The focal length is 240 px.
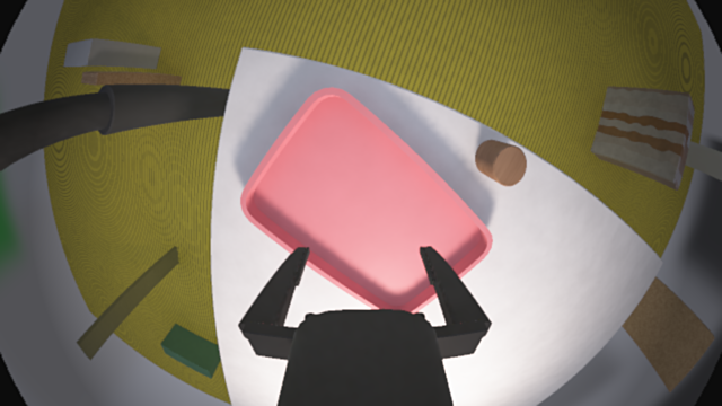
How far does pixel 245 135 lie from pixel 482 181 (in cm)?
29.3

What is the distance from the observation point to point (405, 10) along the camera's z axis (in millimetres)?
926

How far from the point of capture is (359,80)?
238mm

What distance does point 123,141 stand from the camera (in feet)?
3.865

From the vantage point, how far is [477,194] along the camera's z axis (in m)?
0.278

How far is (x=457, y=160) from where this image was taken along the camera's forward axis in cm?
26.5

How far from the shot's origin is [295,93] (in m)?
0.244

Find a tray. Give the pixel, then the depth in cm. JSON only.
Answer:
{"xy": [360, 204], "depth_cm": 28.5}

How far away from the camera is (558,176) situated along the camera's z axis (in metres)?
0.264

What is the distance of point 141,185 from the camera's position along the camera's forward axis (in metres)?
1.301

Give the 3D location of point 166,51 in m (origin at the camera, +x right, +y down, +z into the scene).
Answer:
(-1.236, -0.964, 0.971)

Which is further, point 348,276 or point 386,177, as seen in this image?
point 348,276

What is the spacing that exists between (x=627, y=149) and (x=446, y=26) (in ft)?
4.261

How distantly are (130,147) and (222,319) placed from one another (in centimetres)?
178.5

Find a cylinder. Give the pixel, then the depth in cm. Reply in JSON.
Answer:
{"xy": [501, 161], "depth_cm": 21.4}

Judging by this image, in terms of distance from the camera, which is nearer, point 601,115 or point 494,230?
point 494,230

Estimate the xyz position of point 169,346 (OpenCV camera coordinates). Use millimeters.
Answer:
(-1903, 1432, 1579)

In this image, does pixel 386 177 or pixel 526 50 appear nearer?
pixel 386 177

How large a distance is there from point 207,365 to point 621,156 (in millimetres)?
3651
